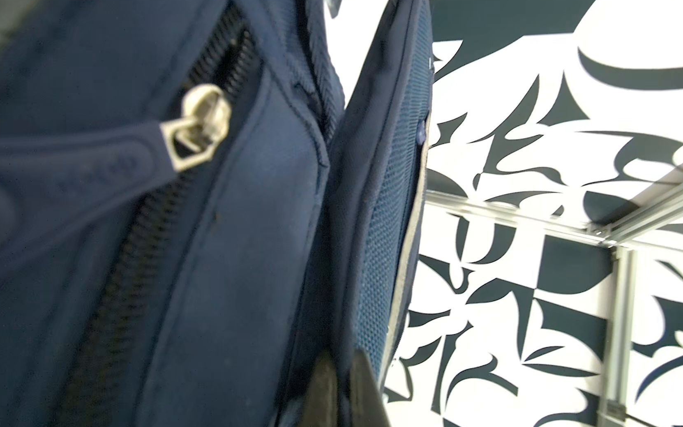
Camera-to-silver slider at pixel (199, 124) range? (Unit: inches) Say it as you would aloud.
two inches
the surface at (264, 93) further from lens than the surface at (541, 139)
no
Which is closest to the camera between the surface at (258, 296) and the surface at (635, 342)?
the surface at (258, 296)
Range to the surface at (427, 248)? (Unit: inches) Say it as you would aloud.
thirty inches
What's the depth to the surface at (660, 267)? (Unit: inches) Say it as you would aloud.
twenty-three inches
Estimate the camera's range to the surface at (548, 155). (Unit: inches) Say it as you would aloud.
nineteen inches
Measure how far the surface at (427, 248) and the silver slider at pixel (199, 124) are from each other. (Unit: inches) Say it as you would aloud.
thirty inches
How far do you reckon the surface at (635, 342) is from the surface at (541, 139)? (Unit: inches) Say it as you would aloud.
eighteen inches
